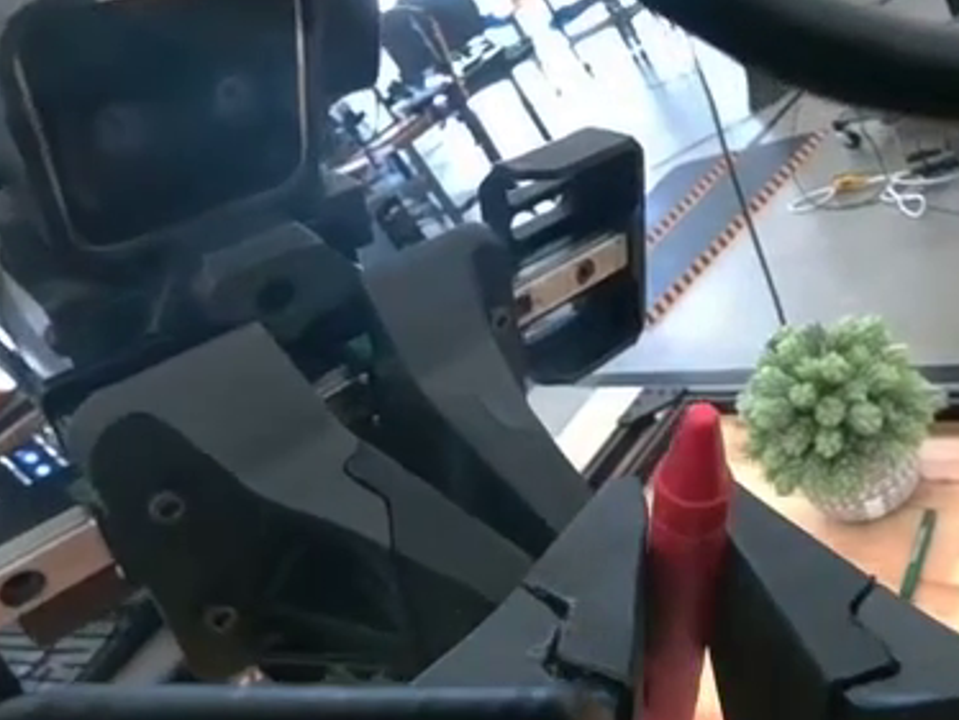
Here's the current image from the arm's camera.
If this photo were cut into a left photo and a right photo, which one, right or left, would the red crayon mostly be missing from?
=> Left
Which direction, left or right, would you tug the red crayon to get it farther from the middle of the image?
=> Right
